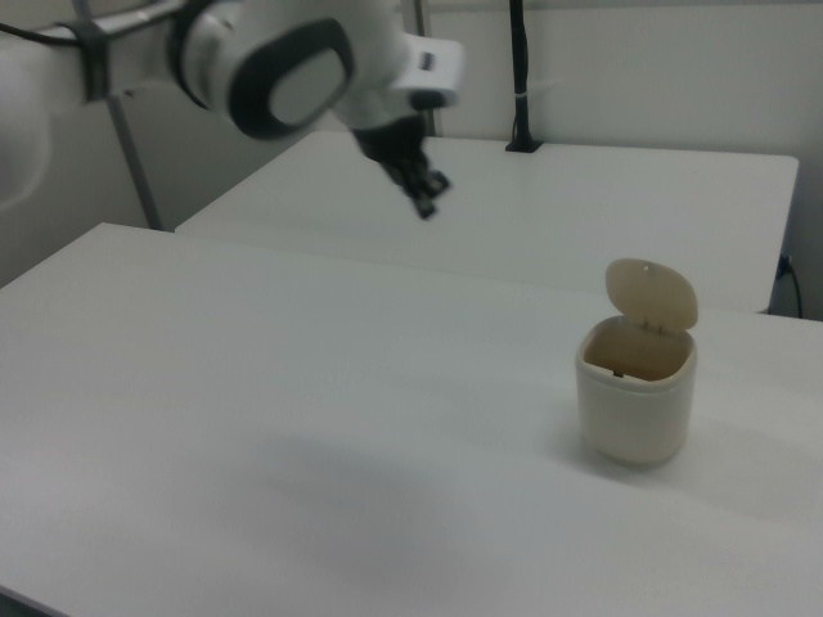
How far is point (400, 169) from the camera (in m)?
0.79
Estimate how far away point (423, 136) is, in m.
0.76
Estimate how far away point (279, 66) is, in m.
0.59
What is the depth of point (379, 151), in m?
0.75
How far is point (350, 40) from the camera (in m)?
0.63
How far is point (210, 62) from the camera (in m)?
0.61
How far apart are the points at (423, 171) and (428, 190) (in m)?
0.02
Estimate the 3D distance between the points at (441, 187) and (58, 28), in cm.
36.4
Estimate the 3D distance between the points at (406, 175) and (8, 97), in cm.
40.0
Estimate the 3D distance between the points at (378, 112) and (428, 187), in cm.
11.5
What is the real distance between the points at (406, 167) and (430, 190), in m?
0.03
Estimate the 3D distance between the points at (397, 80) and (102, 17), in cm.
24.5
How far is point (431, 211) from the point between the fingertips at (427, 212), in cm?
1.6
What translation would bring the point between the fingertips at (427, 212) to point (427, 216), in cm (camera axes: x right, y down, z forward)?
0.0, 0.6, -1.7
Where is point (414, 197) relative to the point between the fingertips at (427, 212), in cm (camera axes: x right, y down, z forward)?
-1.5, -1.0, -5.1
